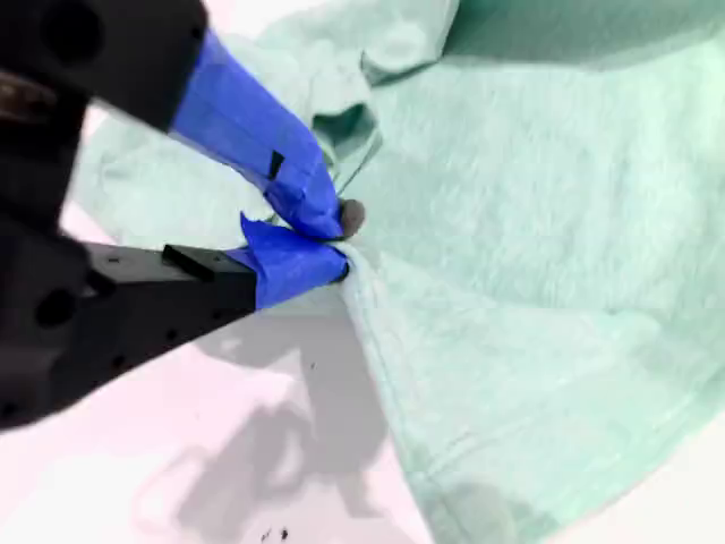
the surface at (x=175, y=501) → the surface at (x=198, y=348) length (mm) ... 67
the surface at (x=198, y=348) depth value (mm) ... 220
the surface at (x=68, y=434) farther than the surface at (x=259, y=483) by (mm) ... 42
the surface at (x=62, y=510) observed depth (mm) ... 222
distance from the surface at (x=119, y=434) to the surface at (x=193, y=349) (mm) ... 52
